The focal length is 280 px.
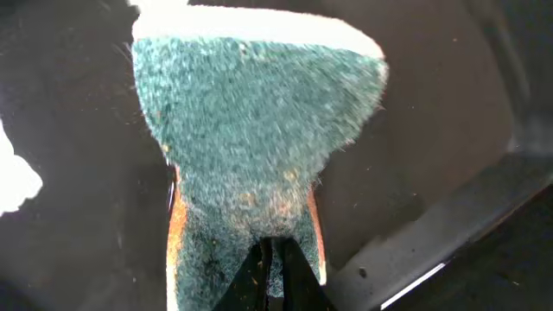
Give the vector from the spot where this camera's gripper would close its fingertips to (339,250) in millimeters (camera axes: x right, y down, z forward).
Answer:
(27, 6, 22)

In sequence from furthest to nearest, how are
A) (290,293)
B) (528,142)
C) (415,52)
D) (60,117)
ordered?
(528,142)
(415,52)
(60,117)
(290,293)

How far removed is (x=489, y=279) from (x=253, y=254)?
4.02 inches

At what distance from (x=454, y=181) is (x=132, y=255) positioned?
0.133 meters

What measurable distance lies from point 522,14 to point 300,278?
0.444 feet

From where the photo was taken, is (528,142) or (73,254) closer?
(73,254)

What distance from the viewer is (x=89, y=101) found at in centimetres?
8.5

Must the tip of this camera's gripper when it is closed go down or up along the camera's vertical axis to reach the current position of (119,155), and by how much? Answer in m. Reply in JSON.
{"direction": "up", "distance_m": 0.034}

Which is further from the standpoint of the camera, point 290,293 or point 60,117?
point 60,117

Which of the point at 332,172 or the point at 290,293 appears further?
the point at 332,172

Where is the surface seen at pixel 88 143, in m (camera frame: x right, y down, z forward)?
(-0.060, -0.004, 0.087)

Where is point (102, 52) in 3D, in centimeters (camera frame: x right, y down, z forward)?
(-5.3, -3.1, 8.3)

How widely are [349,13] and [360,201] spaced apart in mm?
72

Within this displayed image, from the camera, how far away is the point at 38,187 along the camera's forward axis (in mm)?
87

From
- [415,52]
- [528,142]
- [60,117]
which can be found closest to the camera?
[60,117]

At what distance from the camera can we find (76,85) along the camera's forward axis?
8.3cm

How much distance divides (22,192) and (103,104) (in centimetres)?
3.7

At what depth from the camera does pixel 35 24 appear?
7.8 centimetres

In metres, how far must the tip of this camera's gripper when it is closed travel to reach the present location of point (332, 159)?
0.042

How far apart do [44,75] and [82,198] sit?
3.9 centimetres

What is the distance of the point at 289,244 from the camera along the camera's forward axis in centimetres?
8.8

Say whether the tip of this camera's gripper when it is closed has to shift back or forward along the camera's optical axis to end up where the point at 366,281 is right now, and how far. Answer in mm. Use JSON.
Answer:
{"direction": "forward", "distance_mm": 27}

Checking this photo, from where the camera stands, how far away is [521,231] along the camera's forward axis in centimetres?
12.1

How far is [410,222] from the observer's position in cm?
12.2

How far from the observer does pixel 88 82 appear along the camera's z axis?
8.4 centimetres

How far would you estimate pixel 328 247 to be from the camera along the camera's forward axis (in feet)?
0.380

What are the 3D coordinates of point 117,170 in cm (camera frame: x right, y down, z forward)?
(-5.2, 0.5, 9.1)
